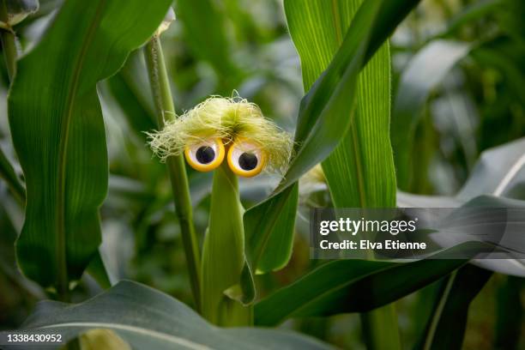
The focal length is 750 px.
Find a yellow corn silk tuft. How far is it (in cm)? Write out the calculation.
Position in the image: (225, 129)
Edge pixels: (147, 134), (290, 135)
Size in pixels = √((290 − 147)² + (135 − 134)²) = 143 px
Real size ≈ 8.3 cm
Depth = focal length × real size / size in pixels = 750 × 8.3 / 143 = 43.5 cm
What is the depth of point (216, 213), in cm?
44.5
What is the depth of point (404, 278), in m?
0.473
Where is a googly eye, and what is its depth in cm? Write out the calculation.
Position in the image: (205, 154)
Edge pixels: (186, 159), (223, 149)
Size in pixels = √((223 − 186)² + (159 − 149)²) = 38 px
Real size ≈ 2.2 cm
Depth = focal length × real size / size in pixels = 750 × 2.2 / 38 = 43.4 cm
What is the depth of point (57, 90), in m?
0.417
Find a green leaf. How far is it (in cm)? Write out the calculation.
Position in the image: (354, 286)
Edge pixels: (255, 311), (483, 246)
Size in pixels = √((483 − 255)² + (311 − 246)²) = 237 px
Real size ≈ 15.0 cm
Depth = focal length × real size / size in pixels = 750 × 15.0 / 237 = 47.5 cm
